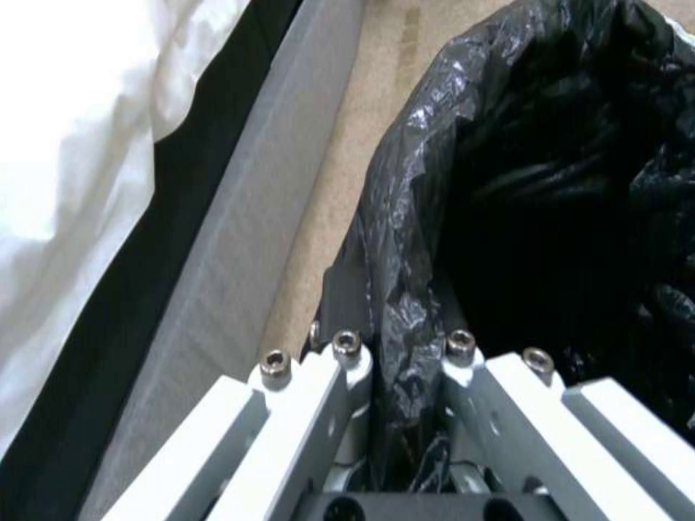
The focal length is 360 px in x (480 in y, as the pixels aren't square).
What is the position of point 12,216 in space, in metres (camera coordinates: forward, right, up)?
(0.201, -0.191, 0.019)

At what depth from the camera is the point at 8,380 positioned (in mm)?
219

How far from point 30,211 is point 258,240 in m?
0.331

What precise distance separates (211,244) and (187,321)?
0.079 meters

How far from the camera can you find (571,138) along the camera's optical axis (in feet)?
0.488

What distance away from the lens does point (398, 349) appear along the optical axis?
9.1 cm

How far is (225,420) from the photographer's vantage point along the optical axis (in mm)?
75

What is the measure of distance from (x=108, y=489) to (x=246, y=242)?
0.270 meters

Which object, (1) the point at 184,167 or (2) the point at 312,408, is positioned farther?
(1) the point at 184,167

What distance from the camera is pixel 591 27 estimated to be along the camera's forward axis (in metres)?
0.128

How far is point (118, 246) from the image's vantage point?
28.8 cm

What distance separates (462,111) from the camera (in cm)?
11.2

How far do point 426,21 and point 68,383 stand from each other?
961 millimetres

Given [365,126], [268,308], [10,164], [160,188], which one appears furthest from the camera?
[365,126]

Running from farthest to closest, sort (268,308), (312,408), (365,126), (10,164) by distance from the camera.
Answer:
(365,126)
(268,308)
(10,164)
(312,408)

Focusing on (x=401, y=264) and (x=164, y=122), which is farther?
(x=164, y=122)

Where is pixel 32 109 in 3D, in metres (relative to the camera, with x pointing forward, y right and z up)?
(0.207, -0.185, 0.066)

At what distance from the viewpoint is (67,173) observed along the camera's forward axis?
22.9 cm

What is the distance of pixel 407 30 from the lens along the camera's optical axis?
3.086ft

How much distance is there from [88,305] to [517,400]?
1.129 ft

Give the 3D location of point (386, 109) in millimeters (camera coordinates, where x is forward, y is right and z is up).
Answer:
(795, 88, 253)

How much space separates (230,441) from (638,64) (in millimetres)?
169
